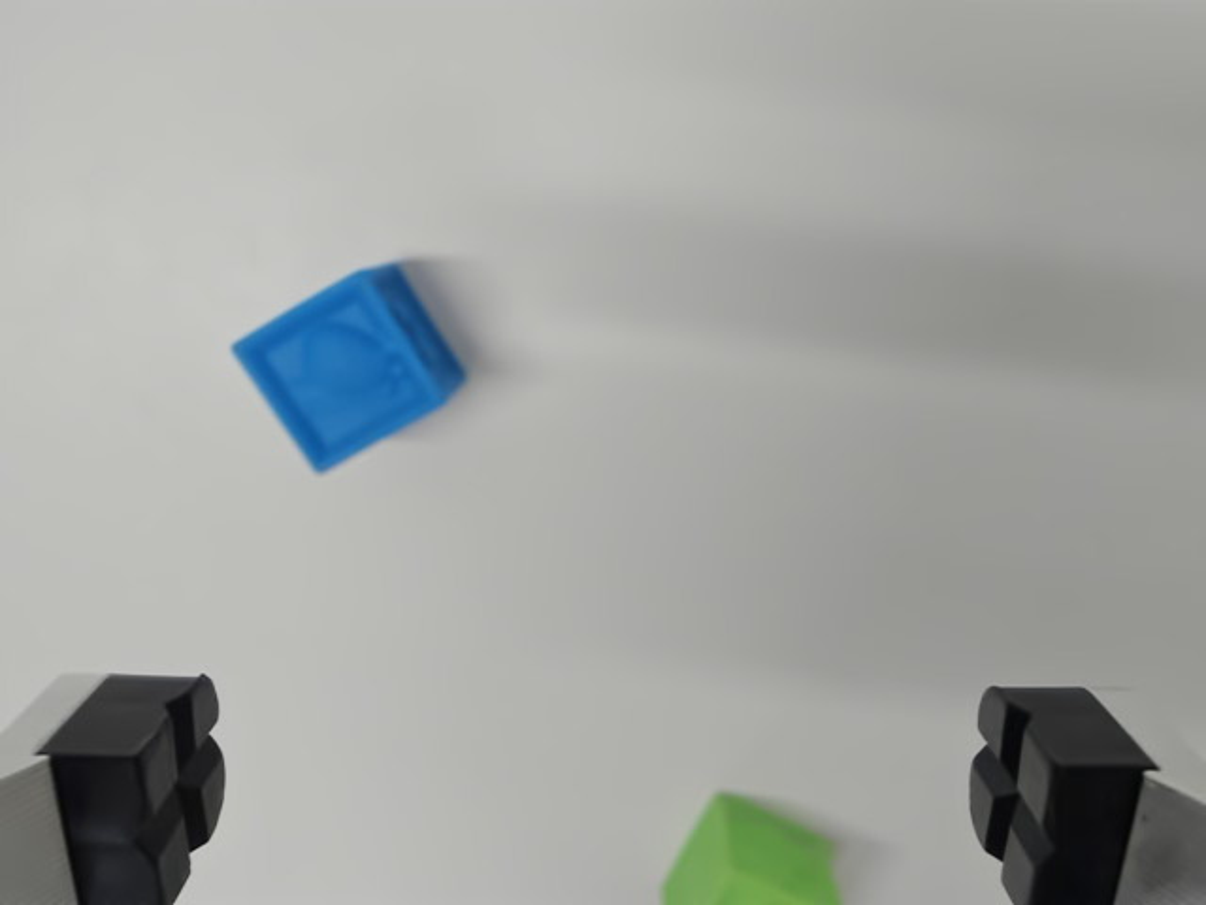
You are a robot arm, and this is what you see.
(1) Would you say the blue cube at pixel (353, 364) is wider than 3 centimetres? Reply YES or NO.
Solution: YES
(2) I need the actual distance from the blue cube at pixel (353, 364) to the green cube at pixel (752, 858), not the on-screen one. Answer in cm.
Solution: 25.1 centimetres
